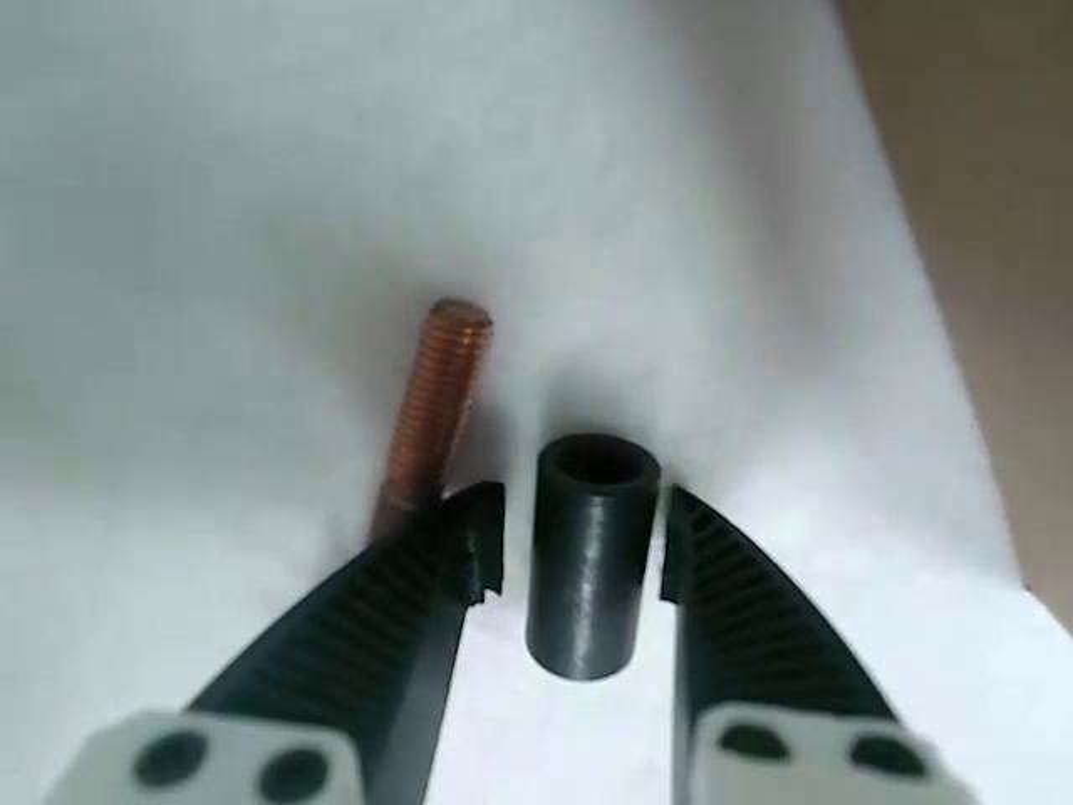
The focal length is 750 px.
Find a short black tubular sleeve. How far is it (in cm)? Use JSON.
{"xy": [590, 564], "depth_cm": 12.0}
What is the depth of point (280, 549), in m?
0.13
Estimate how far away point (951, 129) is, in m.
0.10
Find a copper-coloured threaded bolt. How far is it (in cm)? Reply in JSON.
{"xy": [438, 394], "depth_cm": 11.3}
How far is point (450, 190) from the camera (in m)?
0.11
